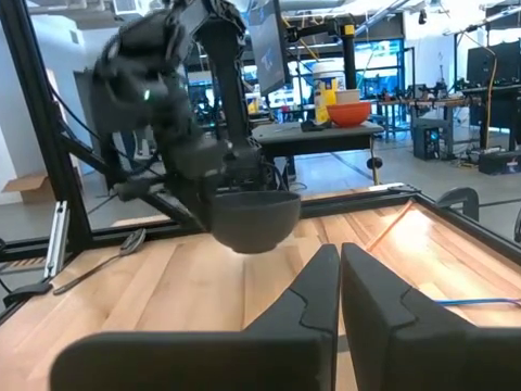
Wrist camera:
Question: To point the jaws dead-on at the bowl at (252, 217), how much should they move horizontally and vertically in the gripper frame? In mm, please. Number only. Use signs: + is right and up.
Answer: [-83, -136]

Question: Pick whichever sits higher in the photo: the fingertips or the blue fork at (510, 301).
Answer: the fingertips

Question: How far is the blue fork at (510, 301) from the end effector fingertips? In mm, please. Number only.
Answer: 398

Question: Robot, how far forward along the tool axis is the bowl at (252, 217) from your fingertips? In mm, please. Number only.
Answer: 338

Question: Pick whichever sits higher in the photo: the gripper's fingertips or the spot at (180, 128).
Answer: the spot at (180, 128)

